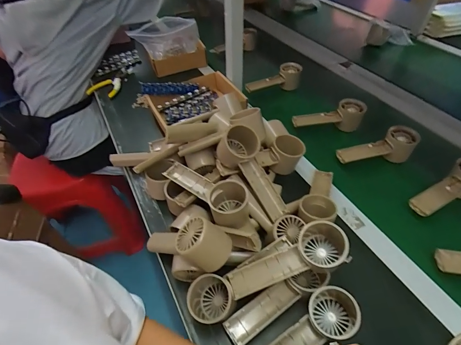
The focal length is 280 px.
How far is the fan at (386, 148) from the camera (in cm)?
56.1
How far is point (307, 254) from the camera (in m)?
0.34
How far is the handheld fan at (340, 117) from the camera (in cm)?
64.3
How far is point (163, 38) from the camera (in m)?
0.73
